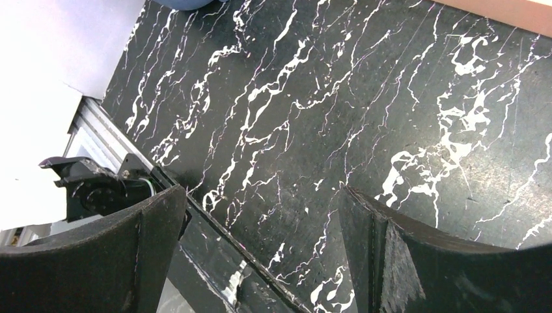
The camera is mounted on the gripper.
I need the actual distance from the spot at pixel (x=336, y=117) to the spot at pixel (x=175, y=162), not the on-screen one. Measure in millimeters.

Best guess: 277 mm.

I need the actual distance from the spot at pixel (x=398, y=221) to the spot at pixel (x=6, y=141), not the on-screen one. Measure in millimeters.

Best guess: 749 mm.

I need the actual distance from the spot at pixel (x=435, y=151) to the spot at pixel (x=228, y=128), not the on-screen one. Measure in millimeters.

Best guess: 272 mm.

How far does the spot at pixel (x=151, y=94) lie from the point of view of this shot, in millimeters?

518 mm or so.

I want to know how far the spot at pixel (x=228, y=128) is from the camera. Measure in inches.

Estimated at 17 in.

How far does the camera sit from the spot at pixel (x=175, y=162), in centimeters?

47 cm, roughly.

